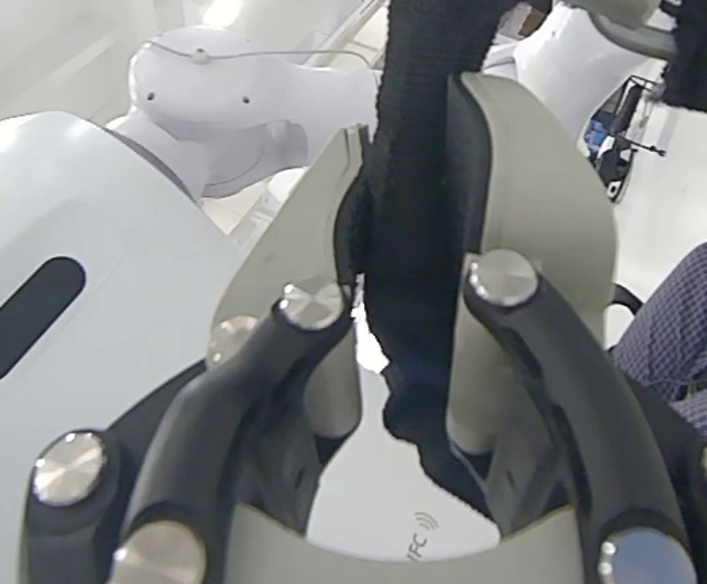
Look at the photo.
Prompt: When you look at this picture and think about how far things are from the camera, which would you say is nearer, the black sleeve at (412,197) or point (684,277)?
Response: The black sleeve at (412,197)

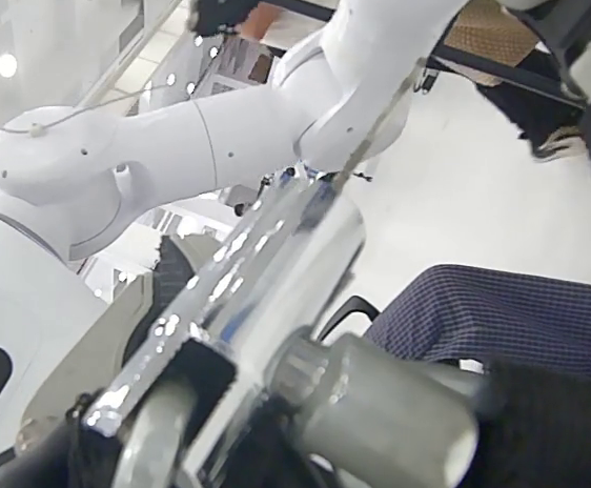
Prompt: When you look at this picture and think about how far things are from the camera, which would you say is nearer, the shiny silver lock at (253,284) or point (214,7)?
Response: The shiny silver lock at (253,284)

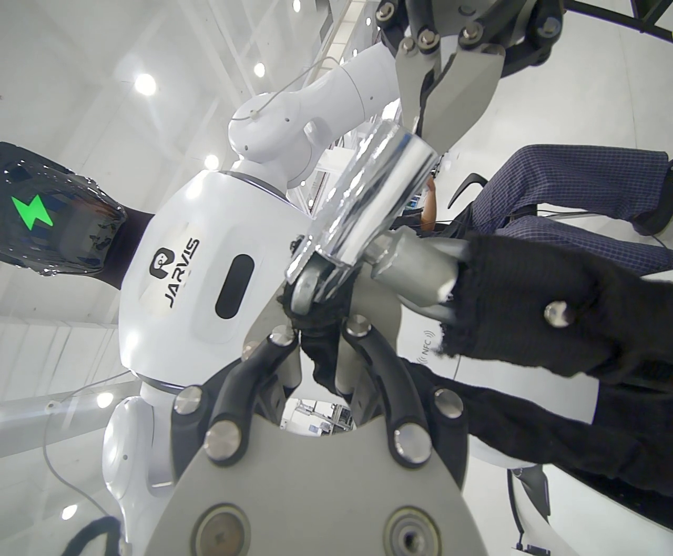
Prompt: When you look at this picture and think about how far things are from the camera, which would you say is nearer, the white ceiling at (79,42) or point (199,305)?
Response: Point (199,305)

